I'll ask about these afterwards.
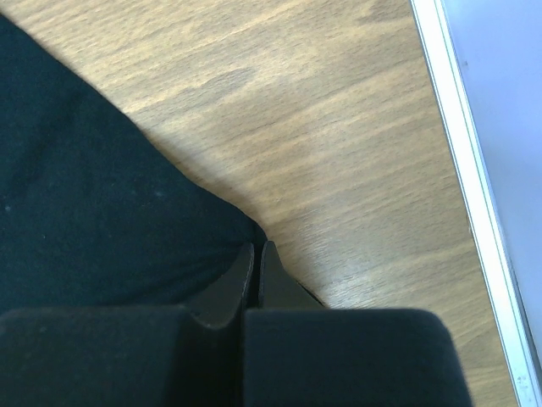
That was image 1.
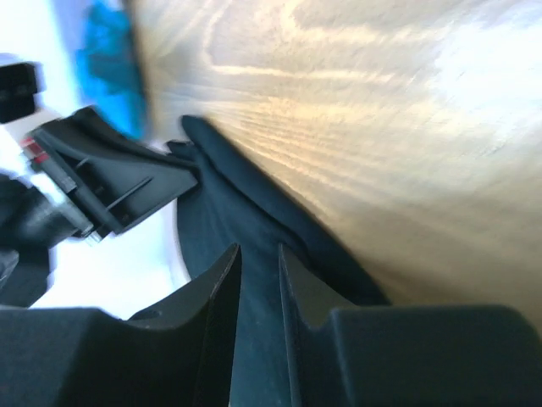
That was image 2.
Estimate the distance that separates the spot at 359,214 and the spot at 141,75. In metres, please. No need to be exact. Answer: 0.45
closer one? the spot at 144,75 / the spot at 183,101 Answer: spot at 183,101
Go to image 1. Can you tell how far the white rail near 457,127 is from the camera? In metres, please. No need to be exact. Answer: 0.15
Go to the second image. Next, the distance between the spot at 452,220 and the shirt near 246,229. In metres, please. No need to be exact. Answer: 0.13
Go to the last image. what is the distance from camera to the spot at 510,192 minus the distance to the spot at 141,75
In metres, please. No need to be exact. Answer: -0.40
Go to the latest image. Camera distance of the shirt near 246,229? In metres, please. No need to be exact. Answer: 0.19
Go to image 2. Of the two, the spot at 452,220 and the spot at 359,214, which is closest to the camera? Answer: spot at 452,220
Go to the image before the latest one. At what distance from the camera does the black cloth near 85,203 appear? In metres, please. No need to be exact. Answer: 0.15
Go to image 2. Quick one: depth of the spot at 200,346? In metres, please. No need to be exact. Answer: 0.07
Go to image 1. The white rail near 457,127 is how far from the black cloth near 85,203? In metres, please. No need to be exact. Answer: 0.17
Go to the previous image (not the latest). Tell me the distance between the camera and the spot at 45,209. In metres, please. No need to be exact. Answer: 0.15
